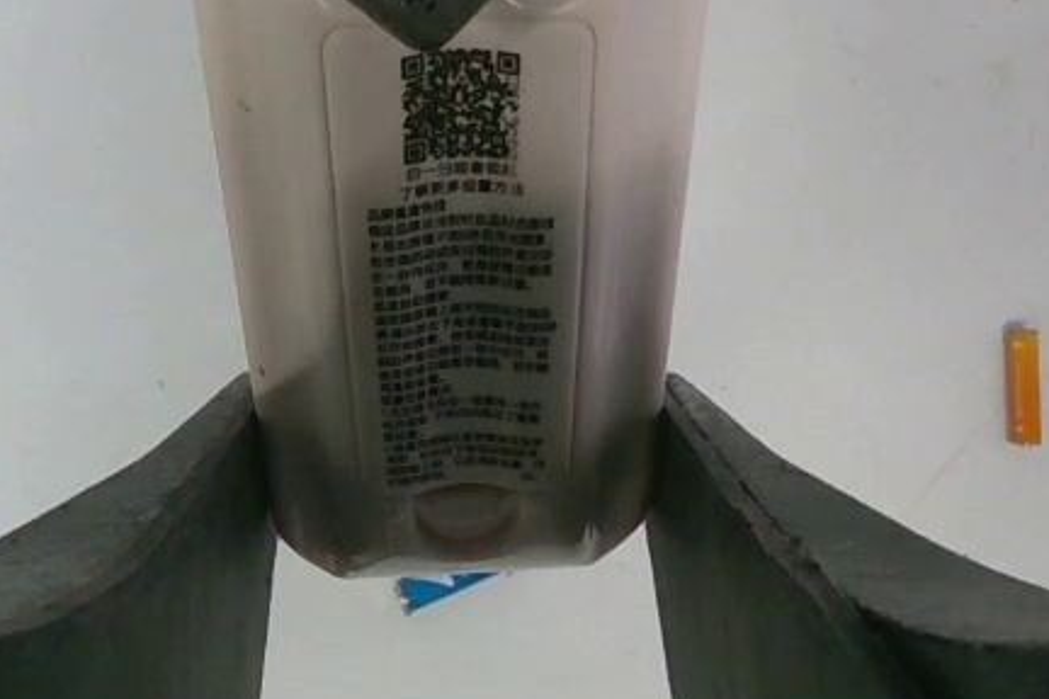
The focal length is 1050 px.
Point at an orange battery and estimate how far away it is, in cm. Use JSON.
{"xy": [1021, 338], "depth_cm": 38.8}
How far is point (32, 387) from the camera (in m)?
0.315
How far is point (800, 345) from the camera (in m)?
0.375
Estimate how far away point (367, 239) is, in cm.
10.2
